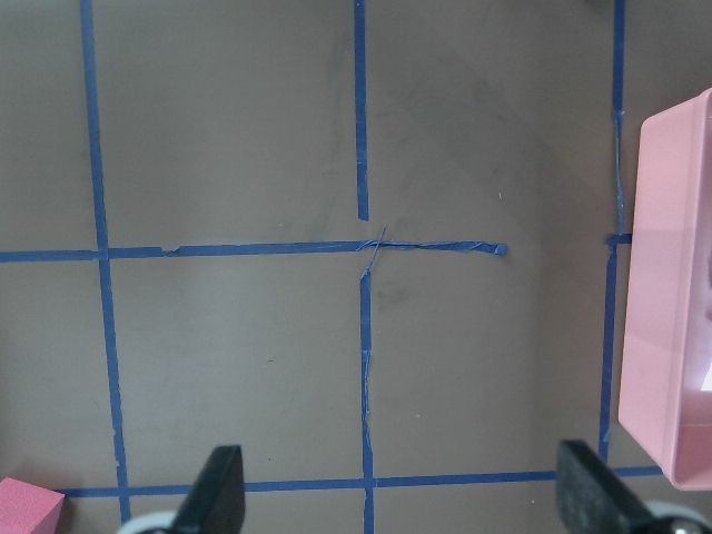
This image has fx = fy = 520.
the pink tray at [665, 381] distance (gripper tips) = 35.6 cm
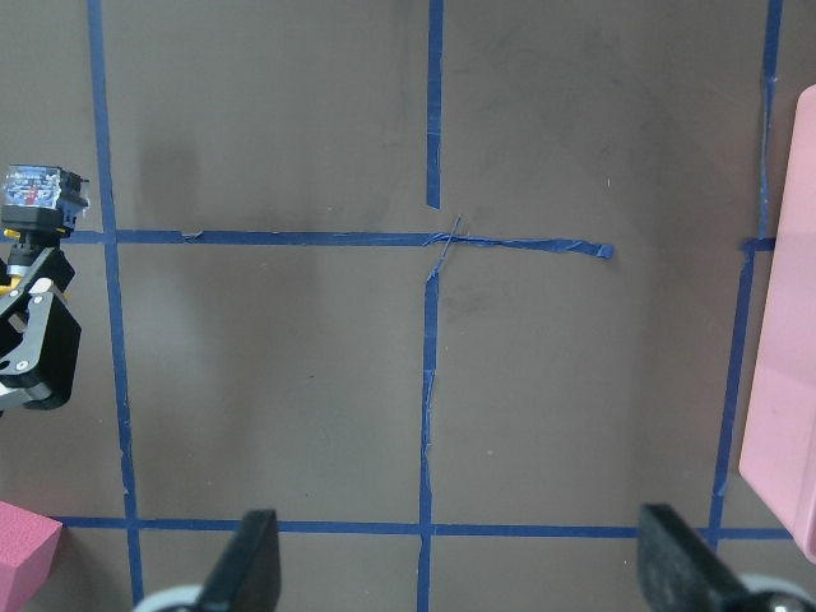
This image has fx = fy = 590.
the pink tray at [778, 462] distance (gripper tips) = 35.4 cm
